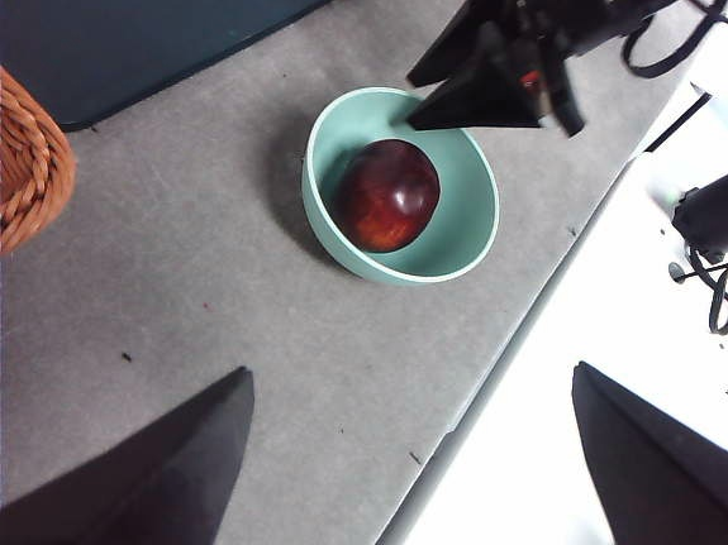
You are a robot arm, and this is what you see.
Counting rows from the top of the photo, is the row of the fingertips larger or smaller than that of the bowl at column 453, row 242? Larger.
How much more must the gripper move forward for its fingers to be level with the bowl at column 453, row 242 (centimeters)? Around 22.3 centimeters.
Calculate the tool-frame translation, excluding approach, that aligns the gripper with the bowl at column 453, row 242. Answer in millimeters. Right 23 millimeters, down 51 millimeters.
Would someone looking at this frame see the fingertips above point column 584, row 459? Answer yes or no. Yes.
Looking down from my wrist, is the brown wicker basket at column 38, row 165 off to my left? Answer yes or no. Yes.
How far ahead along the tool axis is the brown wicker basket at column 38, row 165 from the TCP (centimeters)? Around 11.8 centimeters.
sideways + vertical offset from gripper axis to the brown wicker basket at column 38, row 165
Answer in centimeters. Left 14.8 centimeters, up 2.0 centimeters.
